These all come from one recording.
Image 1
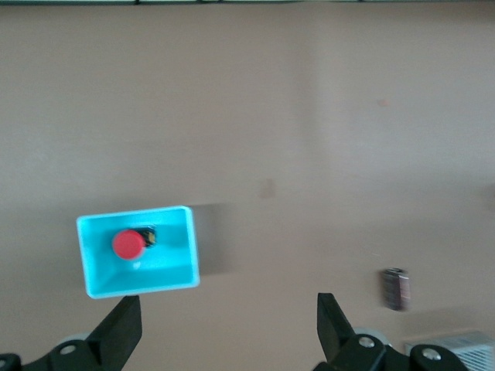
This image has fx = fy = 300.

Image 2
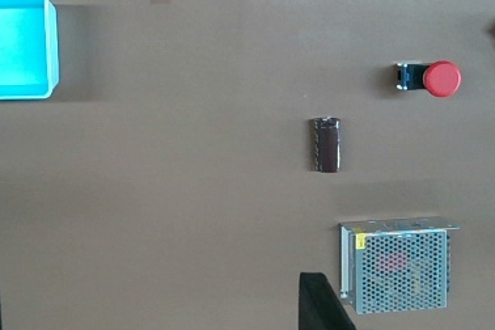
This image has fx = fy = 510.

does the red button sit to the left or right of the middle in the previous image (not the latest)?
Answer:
Left
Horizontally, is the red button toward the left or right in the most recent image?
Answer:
Right
